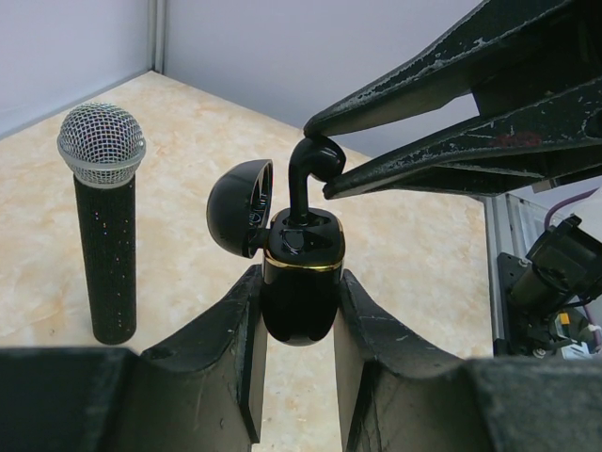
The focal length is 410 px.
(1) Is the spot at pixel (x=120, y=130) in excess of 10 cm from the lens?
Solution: yes
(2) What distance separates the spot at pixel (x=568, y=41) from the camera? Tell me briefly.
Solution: Depth: 12.8 cm.
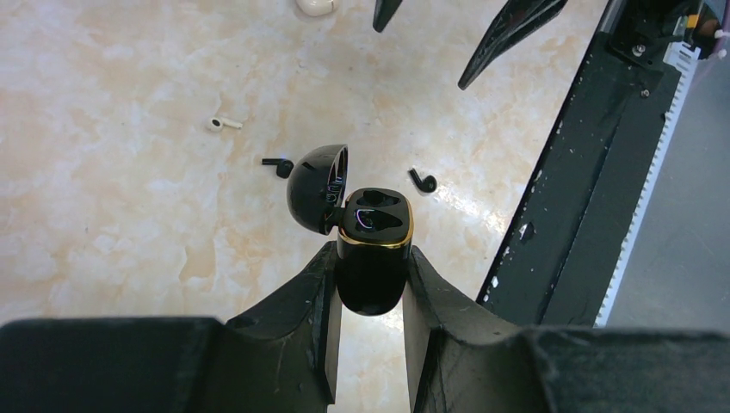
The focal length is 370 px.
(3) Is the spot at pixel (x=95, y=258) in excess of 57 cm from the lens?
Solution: no
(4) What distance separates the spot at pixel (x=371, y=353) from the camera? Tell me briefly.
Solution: Depth: 33.8 cm.
